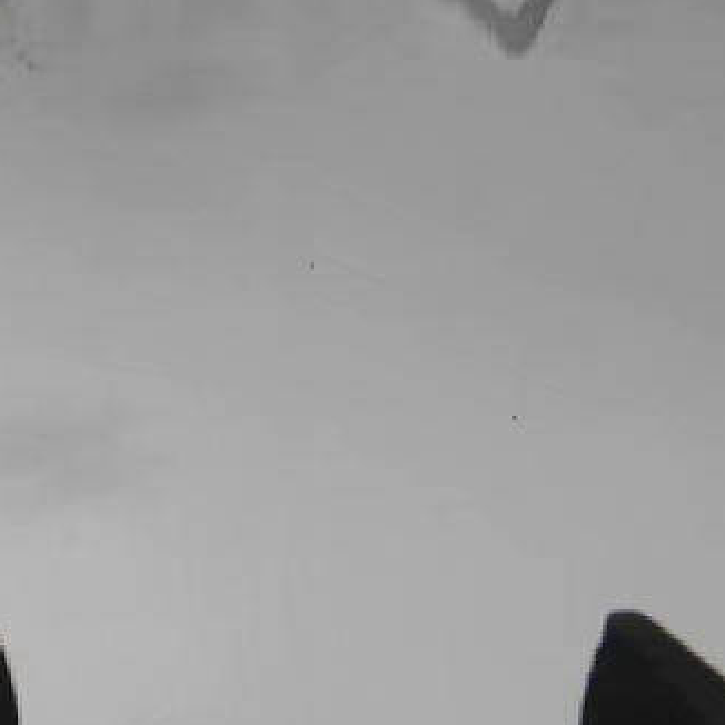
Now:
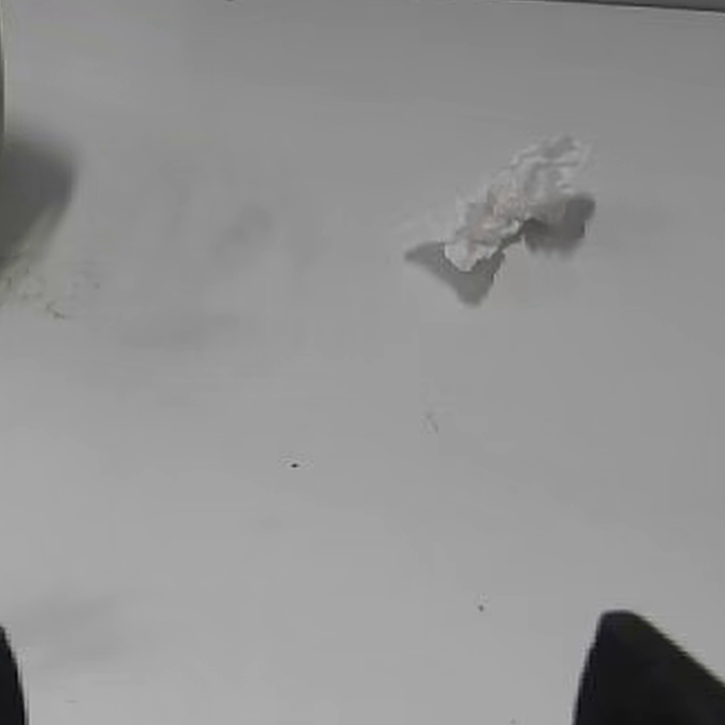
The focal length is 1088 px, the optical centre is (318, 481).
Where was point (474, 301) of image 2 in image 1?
[518, 50]
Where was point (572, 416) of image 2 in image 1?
[626, 202]
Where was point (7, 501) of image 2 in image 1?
out of view
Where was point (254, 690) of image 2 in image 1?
[264, 524]
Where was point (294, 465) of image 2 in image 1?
[307, 262]
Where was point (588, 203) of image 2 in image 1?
out of view
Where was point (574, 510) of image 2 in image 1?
[622, 316]
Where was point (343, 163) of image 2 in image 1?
out of view
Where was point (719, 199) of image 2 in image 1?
out of view
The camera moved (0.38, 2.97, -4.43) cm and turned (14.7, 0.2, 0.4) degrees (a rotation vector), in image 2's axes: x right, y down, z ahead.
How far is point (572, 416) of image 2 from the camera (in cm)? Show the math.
Same point in image 1: (626, 202)
Lens distortion: small
Without the rotation = (626, 202) rotated by (-14.7, -0.2, -0.4) degrees = (611, 485)
Shift in y = 485 - 416 = 69 px
Pixels from centre = 485 - 481 = 4 px
Depth = (focal length * move down - pixels from centre * move ahead) / shift = (1088 * 2.97 - 4 * (-4.43)) / 69 = (3231.36 - (-17.72)) / 69 = 3249.08 / 69 = 47.1 cm
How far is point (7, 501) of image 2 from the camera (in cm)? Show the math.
Same point in image 1: out of view, so can't triangulate
Depth by eye: about 42.6 cm
